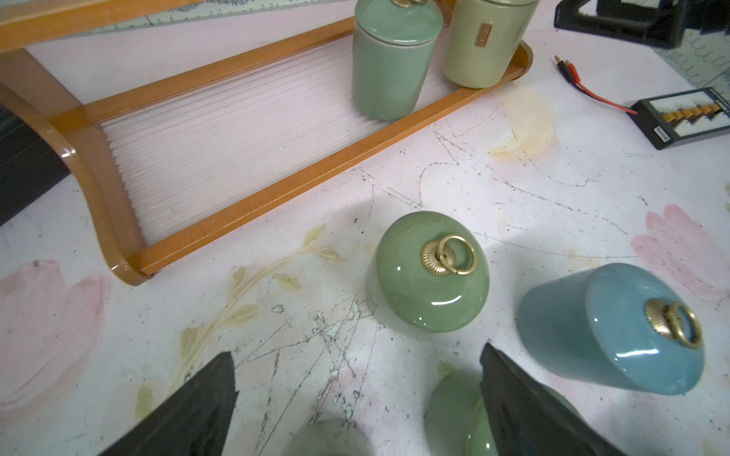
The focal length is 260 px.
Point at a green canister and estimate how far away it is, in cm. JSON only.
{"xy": [396, 26], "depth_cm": 21.3}
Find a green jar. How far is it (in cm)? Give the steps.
Pixel: (432, 271)
Opposite edges: (377, 279), (486, 264)
Apparent span = sqrt((486 - 377)^2 + (279 - 264)^2) = 110 px
Actual span ≈ 7.1 cm
Depth = focal length * actual span / apparent span = 260 * 7.1 / 110 = 16.8 cm
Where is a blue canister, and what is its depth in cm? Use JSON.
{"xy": [607, 326], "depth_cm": 15.9}
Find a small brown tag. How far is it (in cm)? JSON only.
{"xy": [485, 29], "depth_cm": 25.7}
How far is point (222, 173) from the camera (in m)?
0.261
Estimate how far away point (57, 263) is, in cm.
21.6
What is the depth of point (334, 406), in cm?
19.6
